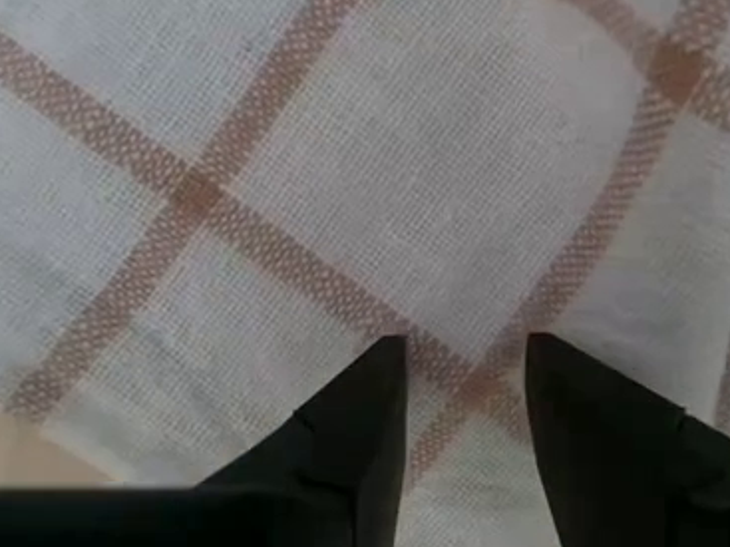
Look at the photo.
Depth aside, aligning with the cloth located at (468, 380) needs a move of 0.0 in left and 0.1 in down.
